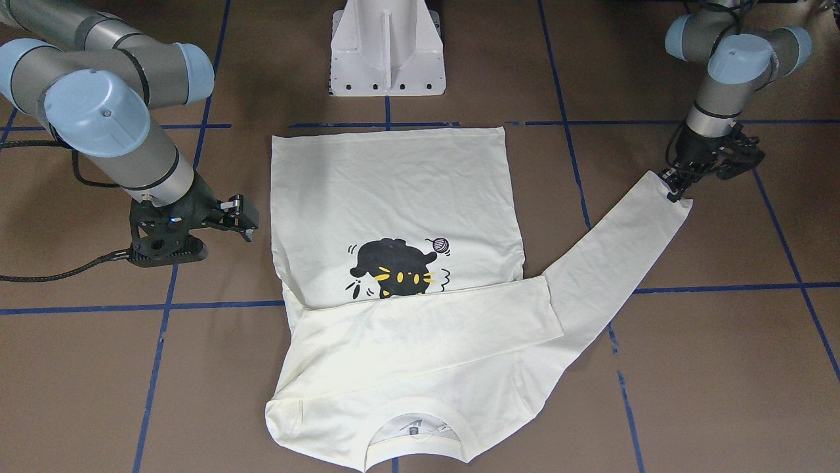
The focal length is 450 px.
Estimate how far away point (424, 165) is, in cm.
95.8
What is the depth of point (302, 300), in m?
0.82
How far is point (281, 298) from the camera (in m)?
0.82
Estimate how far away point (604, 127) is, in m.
1.02
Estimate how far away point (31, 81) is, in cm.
45.0
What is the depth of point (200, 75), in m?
0.59
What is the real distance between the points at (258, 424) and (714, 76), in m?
0.92
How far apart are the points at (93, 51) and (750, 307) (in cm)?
110.5
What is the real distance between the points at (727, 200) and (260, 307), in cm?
97.5
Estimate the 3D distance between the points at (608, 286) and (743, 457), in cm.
34.3
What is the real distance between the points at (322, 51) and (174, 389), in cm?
78.9
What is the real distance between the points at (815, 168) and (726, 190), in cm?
23.7
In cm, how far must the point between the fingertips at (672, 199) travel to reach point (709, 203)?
8.7
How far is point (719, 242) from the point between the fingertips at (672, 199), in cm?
12.4
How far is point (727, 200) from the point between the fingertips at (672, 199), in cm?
12.8
